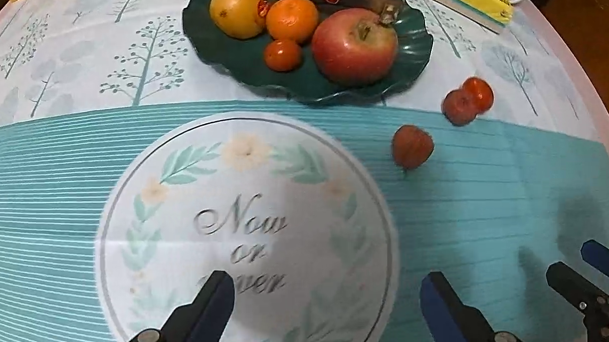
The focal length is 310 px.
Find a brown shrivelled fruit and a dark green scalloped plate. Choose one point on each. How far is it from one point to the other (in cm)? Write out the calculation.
Brown shrivelled fruit: pixel (413, 145), depth ≈ 20.6 cm
Dark green scalloped plate: pixel (237, 57), depth ≈ 22.9 cm
Gap in the image plane ≈ 15.5 cm
Depth gap = 22.9 − 20.6 = 2.3 cm
Distance = √(gap in the image plane² + depth gap²) = √(15.5² + 2.3²) = 15.7 cm
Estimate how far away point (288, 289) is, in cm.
17.9
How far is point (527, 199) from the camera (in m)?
0.24
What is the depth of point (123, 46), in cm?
23.2
